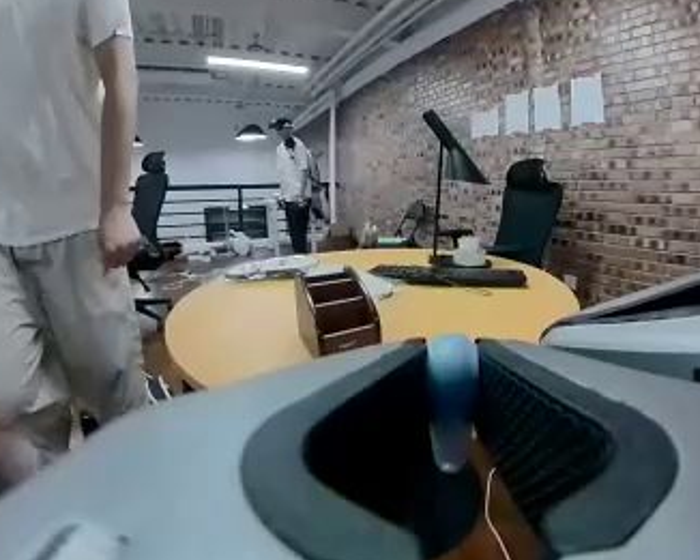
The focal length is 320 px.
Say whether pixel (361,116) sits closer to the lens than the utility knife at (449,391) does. nope
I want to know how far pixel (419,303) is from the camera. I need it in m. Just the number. 0.78
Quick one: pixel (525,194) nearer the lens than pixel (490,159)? yep
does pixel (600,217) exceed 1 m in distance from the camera yep
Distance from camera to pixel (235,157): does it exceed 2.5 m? yep
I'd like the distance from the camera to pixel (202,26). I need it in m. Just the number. 3.38
